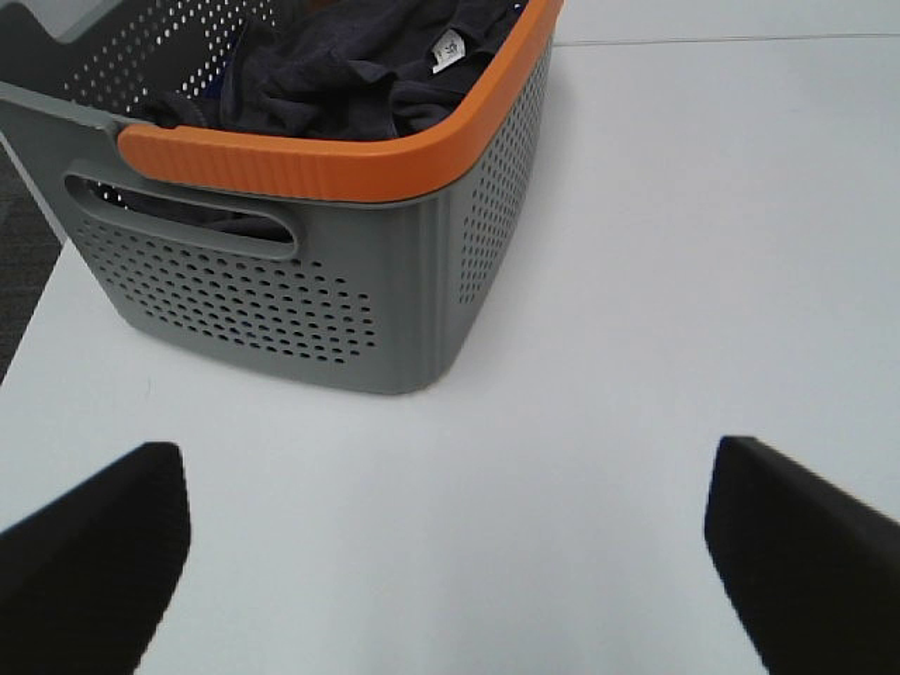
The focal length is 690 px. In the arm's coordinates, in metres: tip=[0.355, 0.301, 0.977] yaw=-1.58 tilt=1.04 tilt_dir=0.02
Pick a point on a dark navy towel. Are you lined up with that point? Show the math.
Dark navy towel: at (353, 63)
Spot straight below the gripper: below the image
Offset right in the image ≈ -0.069 m
Offset up in the image ≈ 0.386 m
Image right, in the arm's axes = (cos(yaw), sin(yaw)) = (cos(-1.58), sin(-1.58)) = (-0.009, -1.000)
Image up, in the arm's axes = (-sin(yaw), cos(yaw)) = (1.000, -0.009)
Move = offset right * image right + offset up * image up = -0.069 * (-0.009, -1.000) + 0.386 * (1.000, -0.009) = (0.387, 0.066) m
Target = tip + move = (0.355, 0.301) + (0.387, 0.066) = (0.742, 0.367) m
Distance to move = sqrt(0.387^2 + 0.066^2) = 0.393 m
Lined up (within 0.02 m)? 0.393 >= 0.02, so no
